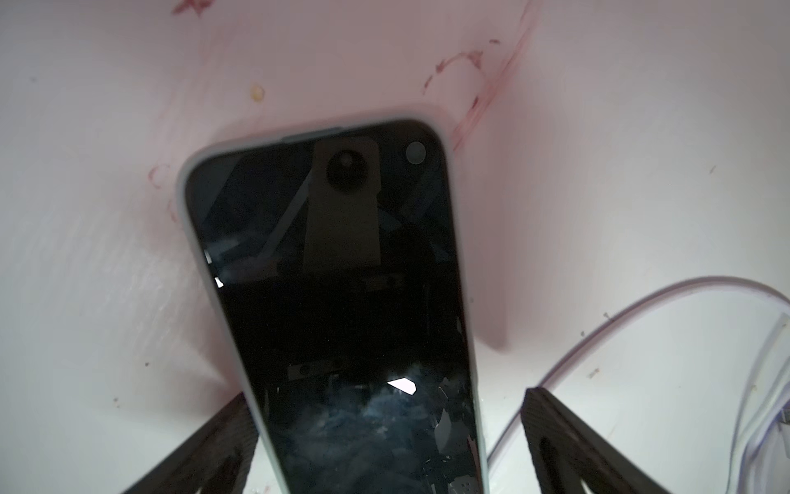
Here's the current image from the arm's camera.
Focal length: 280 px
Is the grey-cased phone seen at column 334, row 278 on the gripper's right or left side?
Left
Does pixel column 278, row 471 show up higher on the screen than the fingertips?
No
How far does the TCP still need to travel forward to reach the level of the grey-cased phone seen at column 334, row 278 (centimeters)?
Roughly 1.1 centimeters
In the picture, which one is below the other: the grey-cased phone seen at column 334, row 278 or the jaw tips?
The jaw tips
